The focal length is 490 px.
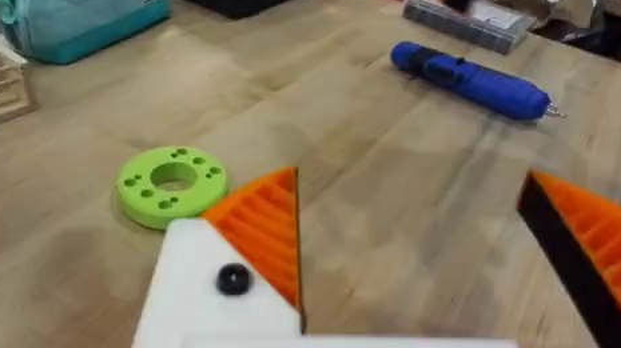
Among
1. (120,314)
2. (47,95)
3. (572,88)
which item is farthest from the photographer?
(572,88)

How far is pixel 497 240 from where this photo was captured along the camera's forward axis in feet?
1.403

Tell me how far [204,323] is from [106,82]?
0.469 meters

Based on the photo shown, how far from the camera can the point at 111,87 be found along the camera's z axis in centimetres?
52.4

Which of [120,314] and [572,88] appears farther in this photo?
[572,88]

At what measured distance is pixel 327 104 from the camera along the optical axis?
0.568 m

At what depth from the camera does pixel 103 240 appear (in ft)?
1.174

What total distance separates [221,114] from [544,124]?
0.398 metres

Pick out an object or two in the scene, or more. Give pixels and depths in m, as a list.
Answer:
- teal pouch (82, 2): 0.548 m

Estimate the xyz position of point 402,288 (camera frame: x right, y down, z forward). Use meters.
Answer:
(0.069, 0.086, 0.369)

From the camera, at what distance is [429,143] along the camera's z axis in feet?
1.752

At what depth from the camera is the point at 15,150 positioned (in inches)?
16.56

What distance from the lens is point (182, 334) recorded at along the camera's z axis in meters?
0.124

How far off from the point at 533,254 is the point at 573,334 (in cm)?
7.7

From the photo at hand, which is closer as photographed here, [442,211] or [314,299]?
[314,299]

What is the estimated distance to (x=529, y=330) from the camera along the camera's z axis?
0.357 metres

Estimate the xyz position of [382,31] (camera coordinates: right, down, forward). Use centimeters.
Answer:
(11.4, -22.7, 77.1)

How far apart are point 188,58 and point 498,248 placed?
419 millimetres
